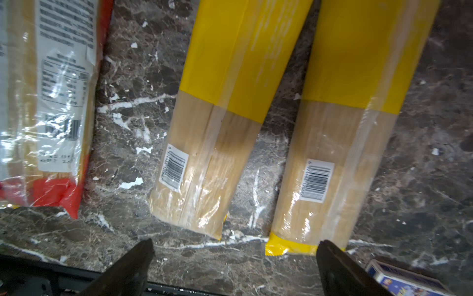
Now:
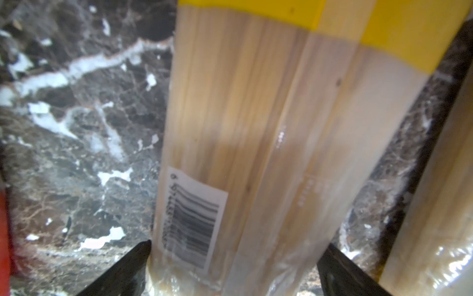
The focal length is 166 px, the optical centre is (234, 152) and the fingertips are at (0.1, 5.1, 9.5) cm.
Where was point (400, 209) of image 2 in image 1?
[280, 181]
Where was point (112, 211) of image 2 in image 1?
[139, 168]
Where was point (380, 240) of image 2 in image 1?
[274, 200]
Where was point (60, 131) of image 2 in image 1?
[123, 126]
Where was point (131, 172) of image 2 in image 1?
[152, 148]
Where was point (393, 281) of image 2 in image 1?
[275, 221]
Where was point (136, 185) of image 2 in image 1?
[153, 155]
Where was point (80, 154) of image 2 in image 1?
[130, 137]
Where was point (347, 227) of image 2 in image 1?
[257, 190]
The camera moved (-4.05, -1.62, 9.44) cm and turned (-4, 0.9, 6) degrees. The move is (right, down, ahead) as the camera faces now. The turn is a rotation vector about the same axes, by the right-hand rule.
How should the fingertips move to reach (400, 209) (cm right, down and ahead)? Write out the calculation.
In image 1: (280, 181)
Lens distortion: small
With the camera's turn undone = (280, 181) rotated by (4, -0.9, -6) degrees = (279, 164)
Parallax in x = 279 − 400 = -121 px
Pixels from centre = 279 − 234 = 45 px
Depth = (focal length × move right − pixels from centre × move ahead) / parallax = (166 × (-4.05) − 45 × 9.44) / (-121) = (-672.3 − 424.8) / (-121) = -1097.1 / (-121) = 9.1 cm
Right of the camera ≈ 9.1 cm
Down from the camera ≈ 2.9 cm
Offset = (right, down, depth) − fingertips = (9.1, 2.9, 9.1) − (0.1, 5.1, 9.5) = (9.0, -2.2, -0.4) cm
Is that point where the fingertips would close? no
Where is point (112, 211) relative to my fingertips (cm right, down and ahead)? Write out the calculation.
In image 1: (139, 168)
Lens distortion: small
With the camera's turn undone = (139, 168) rotated by (4, -0.9, -6) degrees = (138, 166)
Parallax in y = 166 − 211 = -45 px
Pixels from centre = 166 − 152 = 14 px
Depth = (focal length × move down − pixels from centre × move ahead) / parallax = (166 × (-1.62) − 14 × 9.44) / (-45) = (-268.92 − 132.16) / (-45) = -401.08 / (-45) = 8.9 cm
Right of the camera ≈ -6.5 cm
Down from the camera ≈ 3.0 cm
Offset = (right, down, depth) − fingertips = (-6.5, 3.0, 8.9) − (0.1, 5.1, 9.5) = (-6.6, -2.1, -0.6) cm
Is that point where the fingertips would close? no
